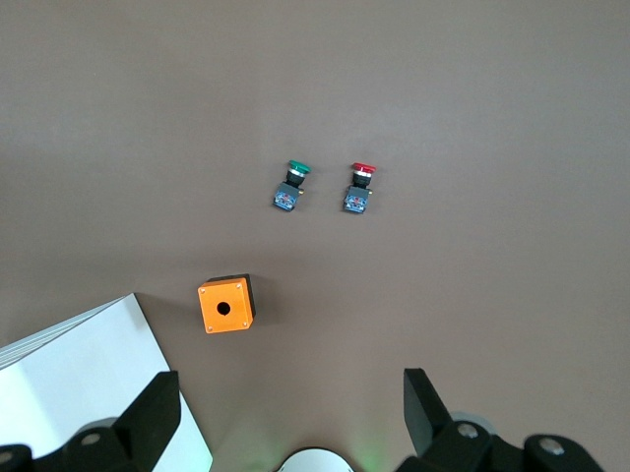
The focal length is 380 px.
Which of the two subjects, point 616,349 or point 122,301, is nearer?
point 122,301

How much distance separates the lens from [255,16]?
603 millimetres

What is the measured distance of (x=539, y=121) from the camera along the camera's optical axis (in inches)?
24.21

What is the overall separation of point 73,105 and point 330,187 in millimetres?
451

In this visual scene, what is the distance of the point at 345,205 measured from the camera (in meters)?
0.645

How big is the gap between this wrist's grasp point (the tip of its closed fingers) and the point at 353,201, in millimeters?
474

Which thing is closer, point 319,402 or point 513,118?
point 513,118

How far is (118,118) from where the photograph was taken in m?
0.633

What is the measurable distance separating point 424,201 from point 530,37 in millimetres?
302

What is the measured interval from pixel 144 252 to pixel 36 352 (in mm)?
259

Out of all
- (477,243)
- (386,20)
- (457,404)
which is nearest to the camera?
(386,20)

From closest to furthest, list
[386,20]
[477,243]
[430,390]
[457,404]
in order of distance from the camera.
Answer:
[430,390] → [386,20] → [477,243] → [457,404]

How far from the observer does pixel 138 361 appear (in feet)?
1.993

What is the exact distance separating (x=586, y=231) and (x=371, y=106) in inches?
16.54

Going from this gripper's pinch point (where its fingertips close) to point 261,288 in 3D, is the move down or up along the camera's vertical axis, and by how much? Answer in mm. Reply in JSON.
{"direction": "down", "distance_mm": 30}

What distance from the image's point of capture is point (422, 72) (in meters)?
0.609

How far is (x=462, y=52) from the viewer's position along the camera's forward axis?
603 millimetres

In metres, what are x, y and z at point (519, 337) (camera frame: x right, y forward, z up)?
(0.358, 0.670, -0.178)

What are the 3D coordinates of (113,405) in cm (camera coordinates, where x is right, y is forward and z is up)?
(-27.8, 51.5, -23.0)

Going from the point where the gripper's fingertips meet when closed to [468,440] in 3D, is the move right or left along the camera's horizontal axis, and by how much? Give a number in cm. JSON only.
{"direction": "right", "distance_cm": 5.1}

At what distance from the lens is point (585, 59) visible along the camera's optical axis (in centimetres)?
59.9

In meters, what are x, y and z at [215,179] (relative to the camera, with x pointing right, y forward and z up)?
(-0.173, 0.644, 0.098)

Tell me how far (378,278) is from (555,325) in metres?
0.325

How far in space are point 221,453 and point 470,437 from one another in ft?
2.460

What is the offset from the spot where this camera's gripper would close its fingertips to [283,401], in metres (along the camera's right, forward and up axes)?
(-0.052, 0.537, -0.244)

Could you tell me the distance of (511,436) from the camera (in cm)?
69.9

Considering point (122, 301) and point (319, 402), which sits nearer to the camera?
point (122, 301)
